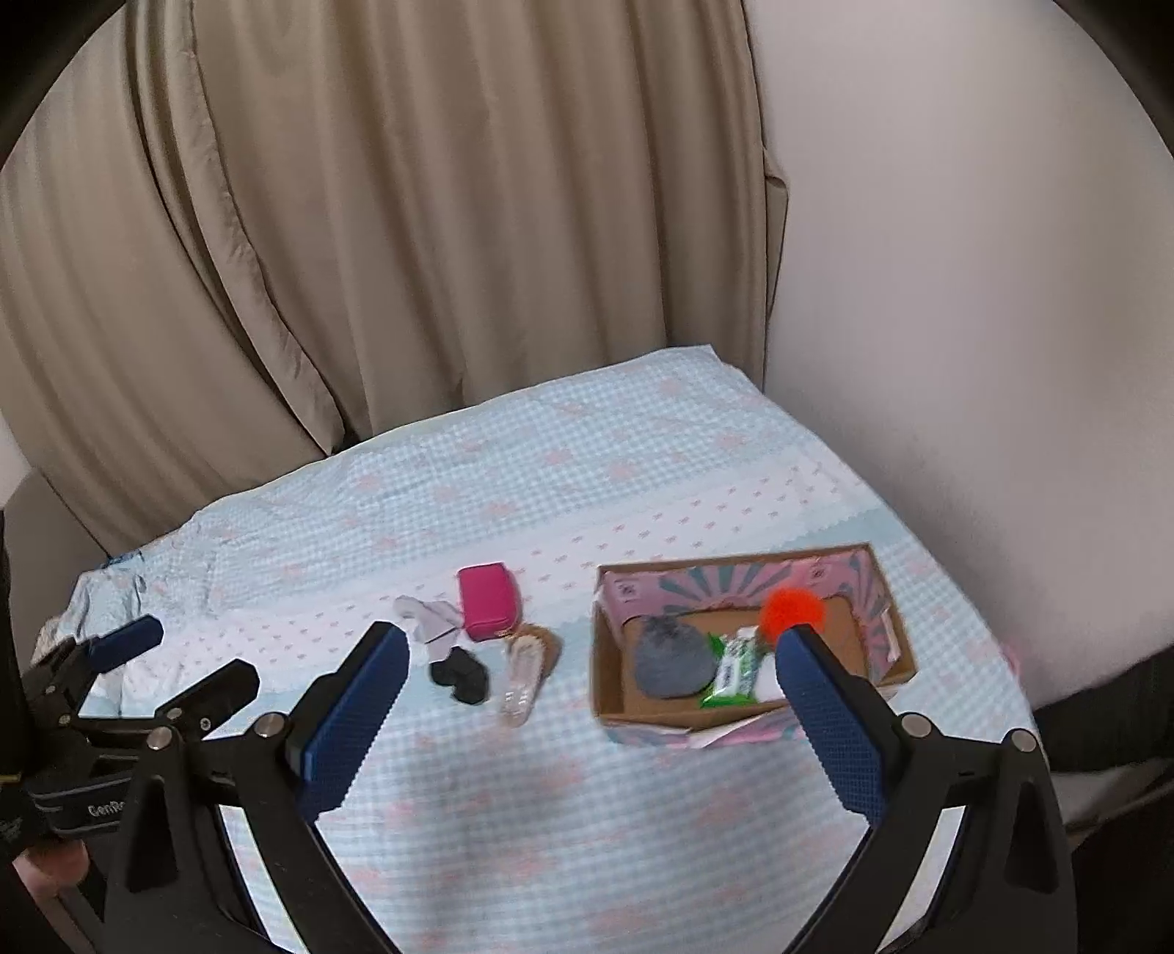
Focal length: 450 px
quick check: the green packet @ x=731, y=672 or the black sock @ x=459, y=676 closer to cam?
The nearer one is the green packet.

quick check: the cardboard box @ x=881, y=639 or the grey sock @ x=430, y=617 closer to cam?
The nearer one is the cardboard box.

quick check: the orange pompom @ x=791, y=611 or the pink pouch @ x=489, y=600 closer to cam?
The nearer one is the orange pompom.

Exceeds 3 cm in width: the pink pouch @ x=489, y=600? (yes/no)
yes

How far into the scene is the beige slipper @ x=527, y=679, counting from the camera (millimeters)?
I'd estimate 468 mm.

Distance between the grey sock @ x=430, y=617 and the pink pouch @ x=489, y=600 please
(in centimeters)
About 8.7 cm apart.

